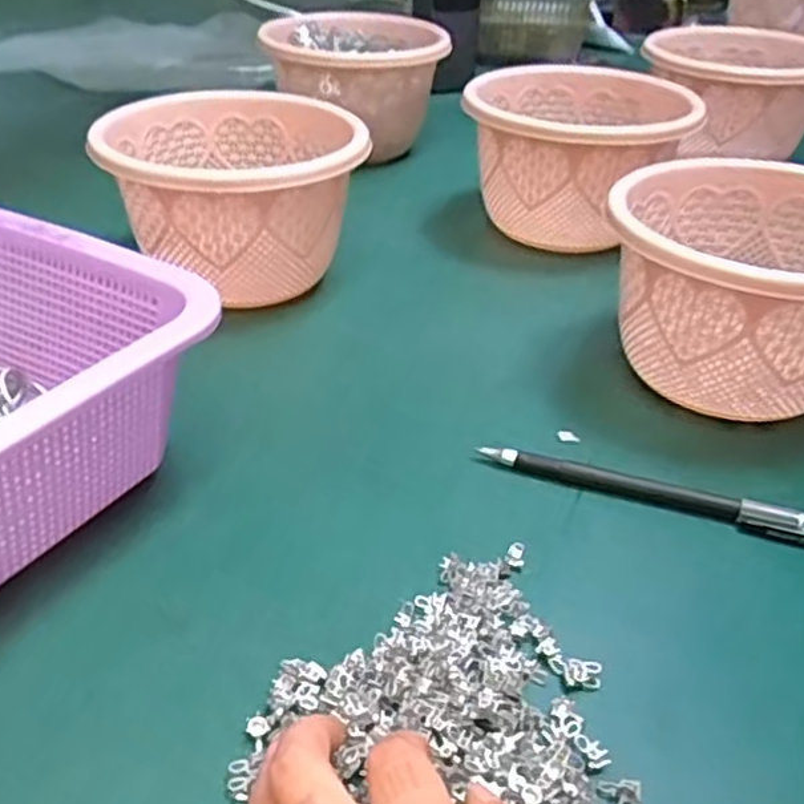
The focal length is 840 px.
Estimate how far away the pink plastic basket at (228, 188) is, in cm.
48.6
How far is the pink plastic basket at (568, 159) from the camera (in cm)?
55.8
